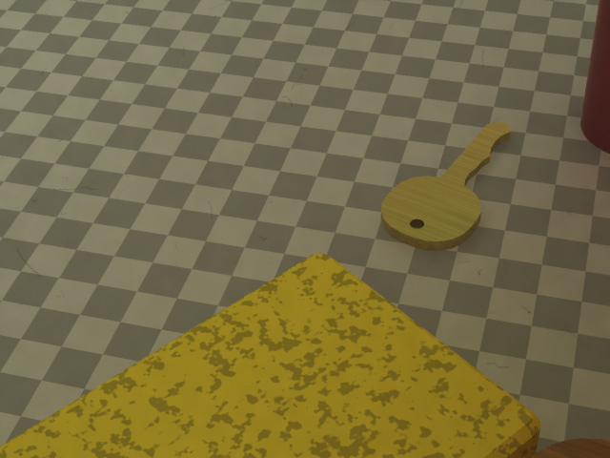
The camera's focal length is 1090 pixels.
Tell which is farther away: point <134, 441> or the key at <441, 198>.
[A] the key at <441, 198>
[B] point <134, 441>
[A] the key at <441, 198>

Determine whether point <499, 323> or point <131, 178> is closer to the camera.
[A] point <499, 323>
[B] point <131, 178>
[A] point <499, 323>

Which has the larger depth value, point <256, 411> or point <106, 322>?
[A] point <106, 322>
[B] point <256, 411>
[A] point <106, 322>

How far is point <368, 122> from me, looking through this camera?
[A] 17 cm
[B] 35 cm
[C] 8 cm
[B] 35 cm

